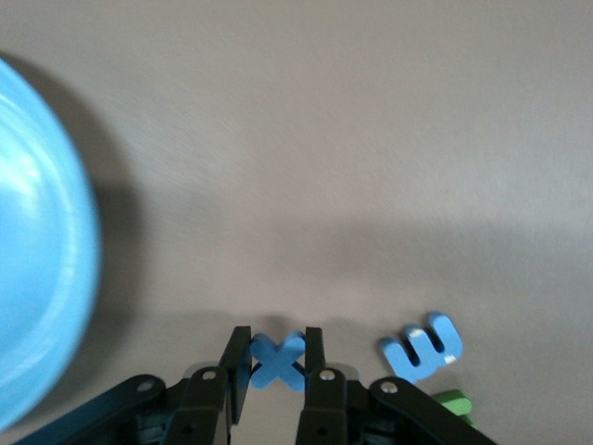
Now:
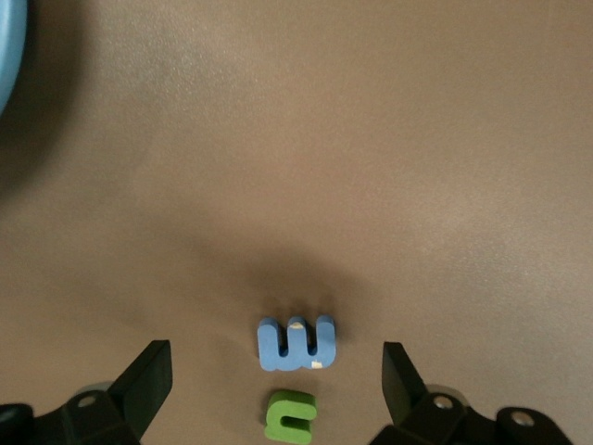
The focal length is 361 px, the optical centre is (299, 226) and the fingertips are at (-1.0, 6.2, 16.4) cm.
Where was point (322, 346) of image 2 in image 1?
[446, 339]
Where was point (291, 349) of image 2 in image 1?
[421, 355]
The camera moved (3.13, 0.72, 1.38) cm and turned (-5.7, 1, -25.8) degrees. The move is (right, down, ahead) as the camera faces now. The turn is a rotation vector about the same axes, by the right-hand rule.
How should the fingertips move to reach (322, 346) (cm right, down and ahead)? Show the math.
Match in image 1: (446, 339)
Lens distortion: small
Without the rotation = (446, 339) rotated by (5.7, -1, 25.8) degrees = (381, 350)
Shift in x = 381 − 322 = 59 px
Pixels from centre = 381 − 299 = 82 px
Depth = (focal length × move right − pixels from centre × move ahead) / shift = (361 × 3.13 − 82 × 1.38) / 59 = (1129.93 − 113.16) / 59 = 1016.77 / 59 = 17.2 cm
Right of the camera = (x − centre x) × depth / focal length = (322 − 299) × 17.2 / 361 = 1.1 cm
Down from the camera = (y − centre y) × depth / focal length = (346 − 226) × 17.2 / 361 = 5.7 cm
Offset = (right, down, depth) − fingertips = (1.1, 5.7, 17.2) − (-1.0, 6.2, 16.4) = (2.1, -0.5, 0.8) cm
Would closing now pinch that exact spot? maybe
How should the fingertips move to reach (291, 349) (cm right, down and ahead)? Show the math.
Match in image 1: (421, 355)
Lens distortion: small
Without the rotation = (421, 355) rotated by (5.7, -1, 25.8) degrees = (352, 353)
Shift in x = 352 − 291 = 61 px
Pixels from centre = 352 − 299 = 53 px
Depth = (focal length × move right − pixels from centre × move ahead) / shift = (361 × 3.13 − 53 × 1.38) / 61 = (1129.93 − 73.14) / 61 = 1056.79 / 61 = 17.3 cm
Right of the camera = (x − centre x) × depth / focal length = (291 − 299) × 17.3 / 361 = -0.4 cm
Down from the camera = (y − centre y) × depth / focal length = (349 − 226) × 17.3 / 361 = 5.9 cm
Offset = (right, down, depth) − fingertips = (-0.4, 5.9, 17.3) − (-1.0, 6.2, 16.4) = (0.6, -0.3, 0.9) cm
Would closing now pinch that exact spot? maybe
